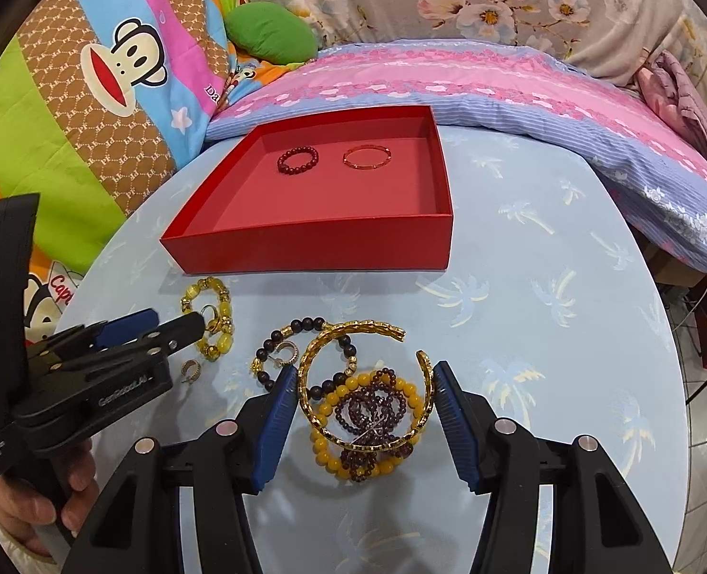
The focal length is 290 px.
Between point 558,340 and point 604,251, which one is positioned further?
point 604,251

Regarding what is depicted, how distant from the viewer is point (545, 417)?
0.13 meters

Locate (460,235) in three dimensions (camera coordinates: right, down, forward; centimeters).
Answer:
(8.6, -4.2, 22.6)

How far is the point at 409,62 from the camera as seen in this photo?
593 millimetres

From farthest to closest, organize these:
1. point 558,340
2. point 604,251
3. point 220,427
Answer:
point 604,251, point 558,340, point 220,427

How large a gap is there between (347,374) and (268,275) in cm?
11.2

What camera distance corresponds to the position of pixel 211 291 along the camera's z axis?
239mm

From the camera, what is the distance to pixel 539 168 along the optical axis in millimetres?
274

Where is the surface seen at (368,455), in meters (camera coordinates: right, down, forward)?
(0.007, 0.087, 0.136)

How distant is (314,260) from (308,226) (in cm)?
3.4

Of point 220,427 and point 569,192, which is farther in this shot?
point 569,192

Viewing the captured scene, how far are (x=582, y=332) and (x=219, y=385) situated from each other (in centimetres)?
25.3

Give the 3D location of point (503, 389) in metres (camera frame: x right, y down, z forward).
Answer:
(0.086, 0.059, 0.147)

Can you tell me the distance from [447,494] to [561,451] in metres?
0.08

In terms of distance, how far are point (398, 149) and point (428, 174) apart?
2.80 inches

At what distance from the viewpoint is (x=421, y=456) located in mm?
134

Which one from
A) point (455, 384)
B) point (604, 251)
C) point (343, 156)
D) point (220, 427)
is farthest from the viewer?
point (343, 156)

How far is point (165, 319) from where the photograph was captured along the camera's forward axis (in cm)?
22.9

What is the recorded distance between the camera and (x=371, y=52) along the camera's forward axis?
2.452 ft

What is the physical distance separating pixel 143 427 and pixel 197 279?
14.3 cm

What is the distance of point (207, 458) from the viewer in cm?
6.0

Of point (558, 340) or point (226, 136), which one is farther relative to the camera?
point (226, 136)

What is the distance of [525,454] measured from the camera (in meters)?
0.06
